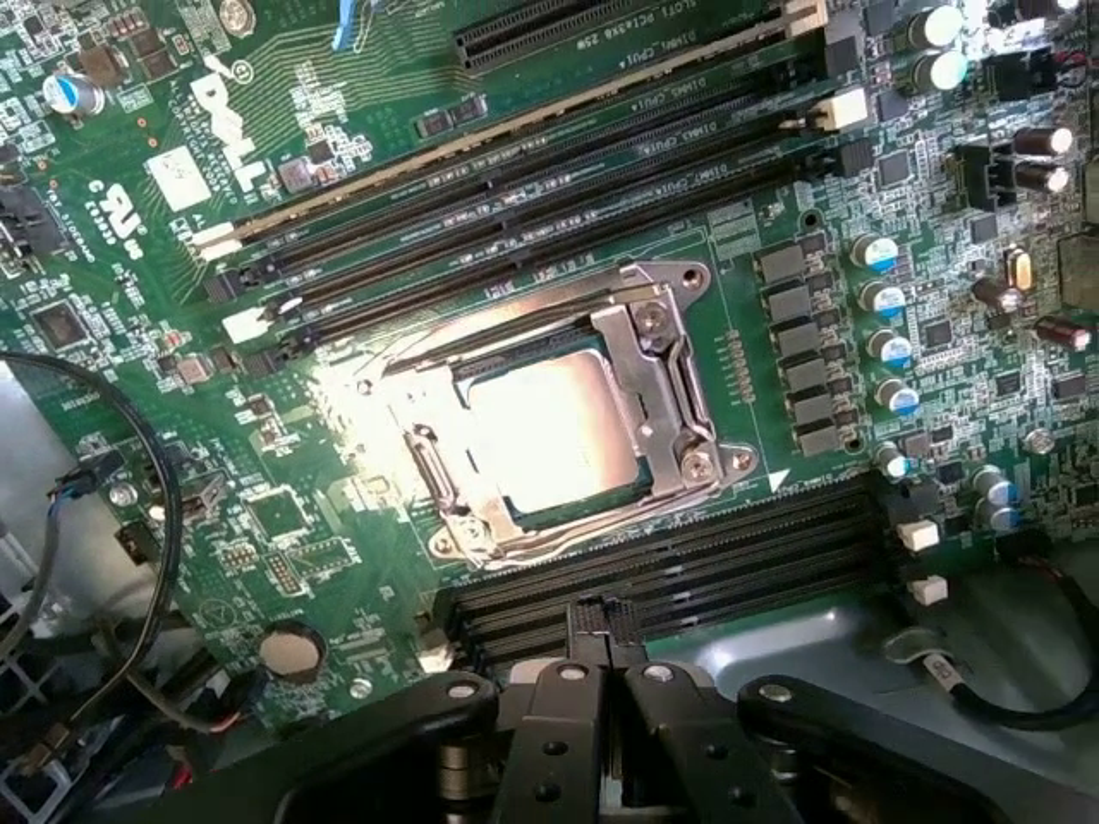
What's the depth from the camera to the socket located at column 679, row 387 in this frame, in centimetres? It's about 18.4 centimetres away.
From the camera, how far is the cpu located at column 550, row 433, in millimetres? The cpu located at column 550, row 433 sits about 188 millimetres away.
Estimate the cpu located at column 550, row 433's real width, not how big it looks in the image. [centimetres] About 4.3 centimetres, judging by the image.
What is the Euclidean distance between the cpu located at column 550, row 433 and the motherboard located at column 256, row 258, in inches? Roughly 3.6 inches in a straight line.
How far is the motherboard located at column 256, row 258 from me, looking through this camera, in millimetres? It's 177 millimetres away.
